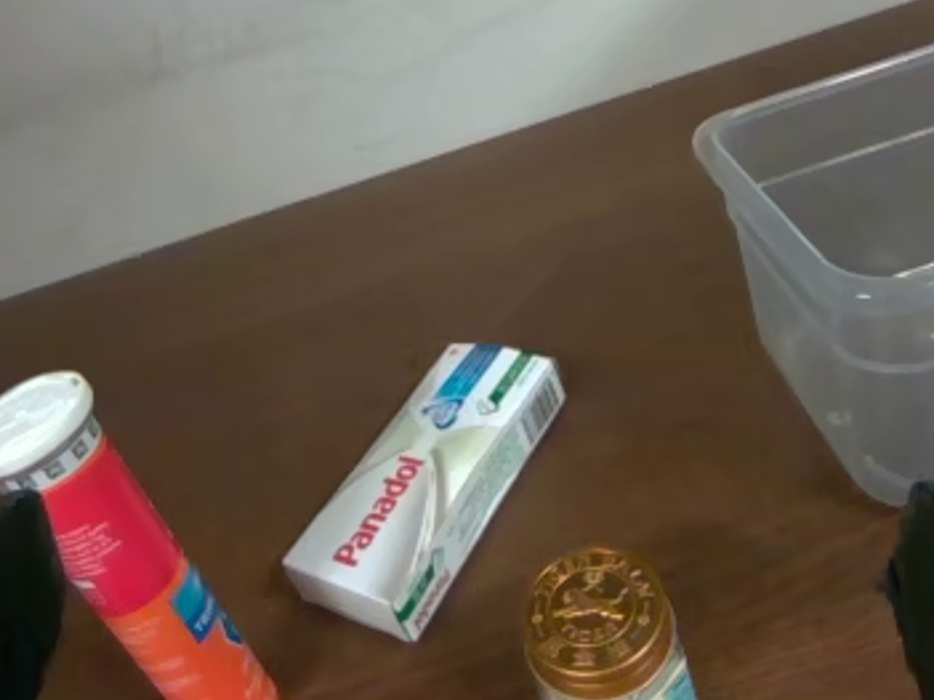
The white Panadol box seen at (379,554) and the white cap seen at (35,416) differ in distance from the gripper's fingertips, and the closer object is the white cap.
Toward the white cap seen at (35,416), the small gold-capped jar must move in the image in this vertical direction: up.
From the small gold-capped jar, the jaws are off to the left as seen in the photo.
